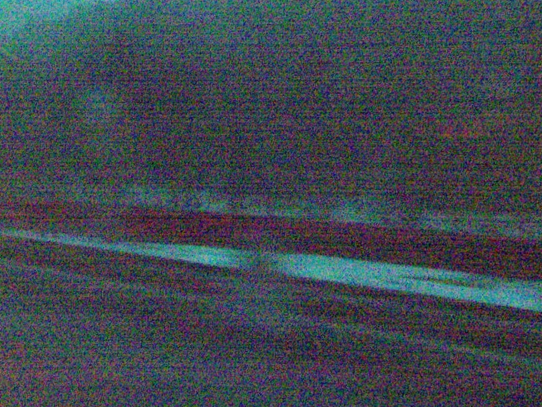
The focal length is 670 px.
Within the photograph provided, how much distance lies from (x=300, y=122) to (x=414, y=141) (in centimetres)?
1397

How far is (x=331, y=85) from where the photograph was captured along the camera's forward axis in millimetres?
78097

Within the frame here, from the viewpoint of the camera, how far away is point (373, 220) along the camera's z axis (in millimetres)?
5807

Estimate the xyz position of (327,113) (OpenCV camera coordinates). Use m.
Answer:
(6.27, -10.03, 78.71)

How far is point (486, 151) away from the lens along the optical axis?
59961 millimetres

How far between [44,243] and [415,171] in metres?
39.5

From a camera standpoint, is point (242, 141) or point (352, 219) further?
point (242, 141)

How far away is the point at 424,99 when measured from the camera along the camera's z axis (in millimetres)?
69033

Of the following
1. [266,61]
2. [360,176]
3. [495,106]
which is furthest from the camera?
[266,61]

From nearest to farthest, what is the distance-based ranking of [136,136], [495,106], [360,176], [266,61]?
[136,136] → [495,106] → [360,176] → [266,61]

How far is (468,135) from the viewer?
2693 inches

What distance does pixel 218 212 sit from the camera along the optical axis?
6.60m

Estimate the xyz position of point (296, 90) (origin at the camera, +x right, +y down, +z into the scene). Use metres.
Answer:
(2.81, -12.43, 76.85)

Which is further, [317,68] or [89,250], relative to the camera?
[317,68]

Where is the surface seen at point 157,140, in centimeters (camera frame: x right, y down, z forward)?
(-938, -498, 5455)

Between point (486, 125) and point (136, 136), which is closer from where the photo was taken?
point (136, 136)

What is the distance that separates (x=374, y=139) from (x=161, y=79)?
25029 mm

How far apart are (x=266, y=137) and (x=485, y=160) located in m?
26.4

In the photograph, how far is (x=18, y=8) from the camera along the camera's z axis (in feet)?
7.86

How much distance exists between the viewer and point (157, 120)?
188 ft

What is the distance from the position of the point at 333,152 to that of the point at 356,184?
4850 mm

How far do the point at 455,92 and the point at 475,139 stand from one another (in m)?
15.7

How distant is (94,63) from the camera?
5690cm
